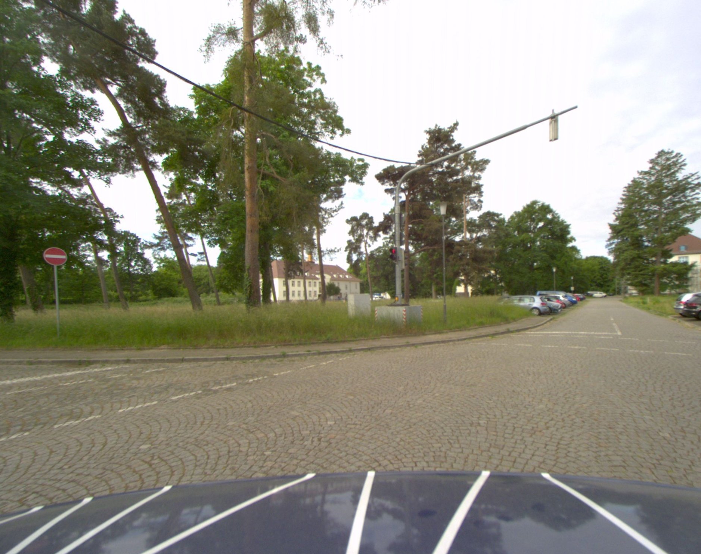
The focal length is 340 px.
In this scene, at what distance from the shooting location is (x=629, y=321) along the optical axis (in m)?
17.1

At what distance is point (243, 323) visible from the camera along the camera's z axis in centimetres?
1112

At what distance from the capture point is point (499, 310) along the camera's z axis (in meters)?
18.3

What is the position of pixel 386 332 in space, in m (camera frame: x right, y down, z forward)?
(1.36, 2.06, 12.39)

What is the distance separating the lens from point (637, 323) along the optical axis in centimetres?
1560

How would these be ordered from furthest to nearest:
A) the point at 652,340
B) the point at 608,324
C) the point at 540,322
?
the point at 540,322 → the point at 608,324 → the point at 652,340

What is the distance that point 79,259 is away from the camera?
1838 cm

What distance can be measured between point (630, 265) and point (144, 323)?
292 feet

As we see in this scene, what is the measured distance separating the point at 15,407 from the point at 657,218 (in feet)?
302

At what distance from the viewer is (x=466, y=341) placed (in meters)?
11.8

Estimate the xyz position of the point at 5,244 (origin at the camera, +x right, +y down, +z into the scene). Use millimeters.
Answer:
(-13637, -1218, 14569)

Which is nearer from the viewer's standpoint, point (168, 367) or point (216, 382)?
point (216, 382)

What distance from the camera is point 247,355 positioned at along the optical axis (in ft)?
33.5

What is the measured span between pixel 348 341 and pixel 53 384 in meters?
7.52

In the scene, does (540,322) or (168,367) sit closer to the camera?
(168,367)

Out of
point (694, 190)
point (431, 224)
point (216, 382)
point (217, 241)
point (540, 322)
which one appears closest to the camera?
point (216, 382)

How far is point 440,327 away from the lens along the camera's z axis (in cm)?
1353

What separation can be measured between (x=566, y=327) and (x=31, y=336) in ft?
72.5

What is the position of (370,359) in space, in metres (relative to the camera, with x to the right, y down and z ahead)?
(0.59, 2.33, 9.35)

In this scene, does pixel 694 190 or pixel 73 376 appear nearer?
pixel 73 376

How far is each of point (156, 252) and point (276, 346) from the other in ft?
168

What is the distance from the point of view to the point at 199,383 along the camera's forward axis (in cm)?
722

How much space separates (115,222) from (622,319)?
2635 cm
